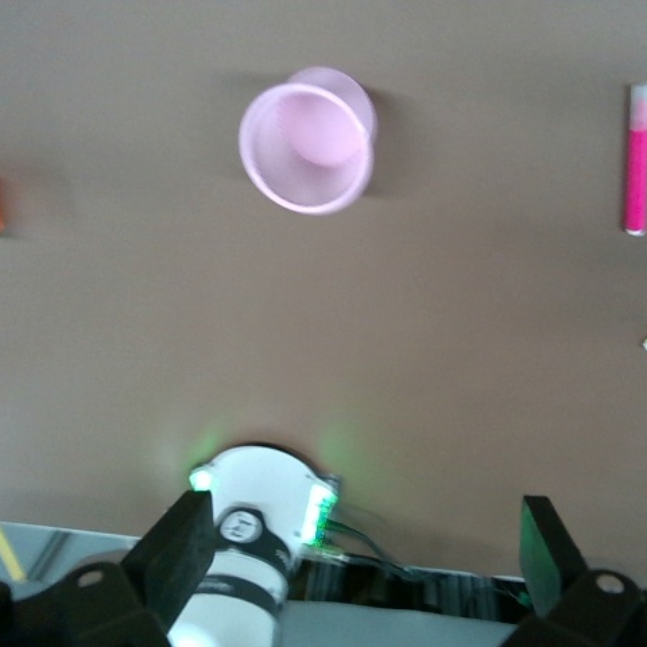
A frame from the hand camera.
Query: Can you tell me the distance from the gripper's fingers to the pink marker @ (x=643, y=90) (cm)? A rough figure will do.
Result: About 42cm.
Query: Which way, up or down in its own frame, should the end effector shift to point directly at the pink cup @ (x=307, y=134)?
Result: Up.
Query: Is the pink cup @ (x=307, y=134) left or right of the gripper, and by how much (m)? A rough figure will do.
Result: Left: 0.07m.
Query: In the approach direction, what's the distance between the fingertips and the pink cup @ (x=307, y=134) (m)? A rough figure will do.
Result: About 0.30m.
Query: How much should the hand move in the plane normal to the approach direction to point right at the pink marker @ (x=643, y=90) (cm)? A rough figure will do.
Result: Right: 21cm and up: 23cm.
